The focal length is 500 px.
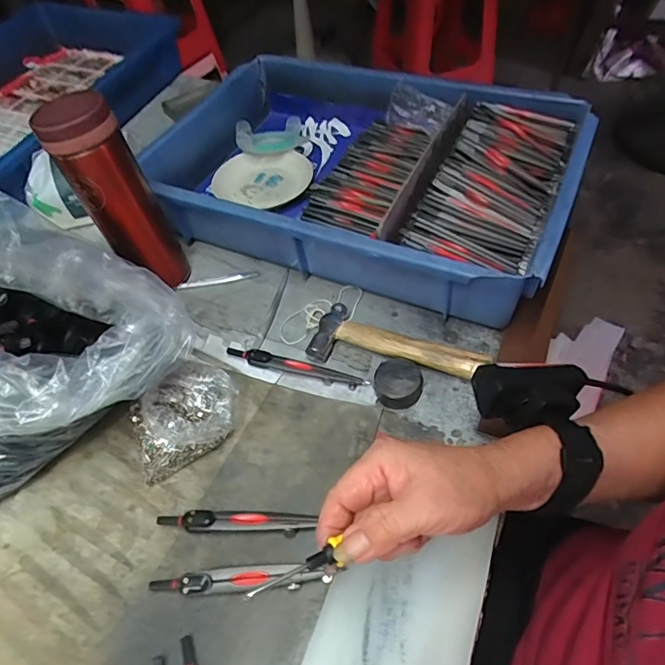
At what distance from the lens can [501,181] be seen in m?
0.491

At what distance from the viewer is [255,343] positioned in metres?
0.466

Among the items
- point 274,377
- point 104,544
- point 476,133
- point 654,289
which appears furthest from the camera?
point 654,289

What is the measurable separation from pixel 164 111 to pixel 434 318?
55.2 cm

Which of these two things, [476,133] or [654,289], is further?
[654,289]

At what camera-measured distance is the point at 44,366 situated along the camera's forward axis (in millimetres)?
339

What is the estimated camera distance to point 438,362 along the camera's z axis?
0.418 m

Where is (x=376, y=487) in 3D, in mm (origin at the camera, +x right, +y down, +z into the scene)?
(24, 86, 274)

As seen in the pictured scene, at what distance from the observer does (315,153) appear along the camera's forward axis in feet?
2.157

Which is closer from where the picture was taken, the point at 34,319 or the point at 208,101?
the point at 34,319

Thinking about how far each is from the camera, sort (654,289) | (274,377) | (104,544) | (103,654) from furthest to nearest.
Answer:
(654,289)
(274,377)
(104,544)
(103,654)

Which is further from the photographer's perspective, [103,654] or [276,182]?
[276,182]

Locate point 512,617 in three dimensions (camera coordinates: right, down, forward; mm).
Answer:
(153, 243, 422)

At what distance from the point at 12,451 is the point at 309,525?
22.8 centimetres

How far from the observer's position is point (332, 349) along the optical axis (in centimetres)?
45.7

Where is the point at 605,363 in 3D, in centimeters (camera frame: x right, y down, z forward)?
(45.6, 5.2, 82.7)

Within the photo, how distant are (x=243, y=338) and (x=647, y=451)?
33.4 centimetres

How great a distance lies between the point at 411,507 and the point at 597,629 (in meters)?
0.130

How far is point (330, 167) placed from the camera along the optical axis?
0.591m

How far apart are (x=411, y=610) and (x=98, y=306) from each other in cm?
30.5

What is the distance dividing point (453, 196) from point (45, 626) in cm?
47.6

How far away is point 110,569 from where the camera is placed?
35.6 centimetres

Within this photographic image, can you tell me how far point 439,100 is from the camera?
1.921 feet
